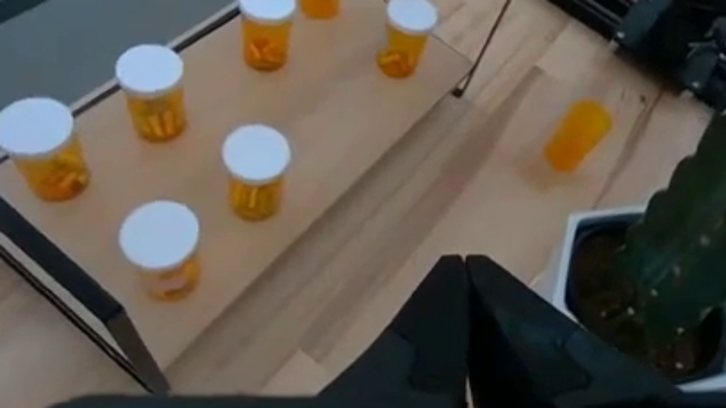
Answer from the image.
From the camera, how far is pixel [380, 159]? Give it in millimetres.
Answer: About 506 mm.
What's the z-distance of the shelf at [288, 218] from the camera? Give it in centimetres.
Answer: About 45.5 cm.
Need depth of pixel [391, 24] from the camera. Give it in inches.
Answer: About 19.4 in.
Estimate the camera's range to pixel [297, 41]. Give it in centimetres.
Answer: About 54.9 cm.
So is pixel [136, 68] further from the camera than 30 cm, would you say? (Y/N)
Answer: Y.
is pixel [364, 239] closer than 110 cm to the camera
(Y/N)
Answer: Y.
